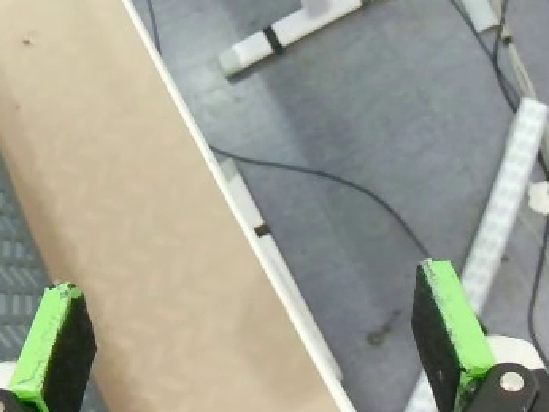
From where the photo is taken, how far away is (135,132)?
1.044ft

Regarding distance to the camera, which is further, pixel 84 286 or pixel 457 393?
pixel 84 286

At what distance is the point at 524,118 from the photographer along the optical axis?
1.11 m

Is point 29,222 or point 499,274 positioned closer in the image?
point 29,222

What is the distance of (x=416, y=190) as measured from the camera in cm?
117.0

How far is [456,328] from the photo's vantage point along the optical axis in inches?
4.21

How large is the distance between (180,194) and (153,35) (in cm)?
113.3

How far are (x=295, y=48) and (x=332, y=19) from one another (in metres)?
0.10

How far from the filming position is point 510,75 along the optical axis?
115.9cm

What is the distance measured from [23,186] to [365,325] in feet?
3.04

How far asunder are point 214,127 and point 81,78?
3.103ft

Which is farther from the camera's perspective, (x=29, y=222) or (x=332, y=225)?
(x=332, y=225)

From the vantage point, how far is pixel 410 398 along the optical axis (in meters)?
1.12

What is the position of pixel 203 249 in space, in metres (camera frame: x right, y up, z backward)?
(-0.037, -0.023, -0.301)

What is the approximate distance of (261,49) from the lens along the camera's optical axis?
125.3 cm

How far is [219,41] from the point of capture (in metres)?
1.30

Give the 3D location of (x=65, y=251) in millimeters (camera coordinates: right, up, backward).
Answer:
(-120, -27, -317)

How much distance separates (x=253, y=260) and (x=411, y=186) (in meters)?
0.93

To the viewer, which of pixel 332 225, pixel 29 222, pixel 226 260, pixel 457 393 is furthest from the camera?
pixel 332 225

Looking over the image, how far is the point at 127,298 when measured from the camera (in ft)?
1.00

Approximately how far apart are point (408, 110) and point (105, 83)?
95.9 cm

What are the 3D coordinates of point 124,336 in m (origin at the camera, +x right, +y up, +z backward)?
(-0.081, -0.072, -0.303)

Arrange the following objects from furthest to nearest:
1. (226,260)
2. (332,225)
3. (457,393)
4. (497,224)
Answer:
(332,225), (497,224), (226,260), (457,393)
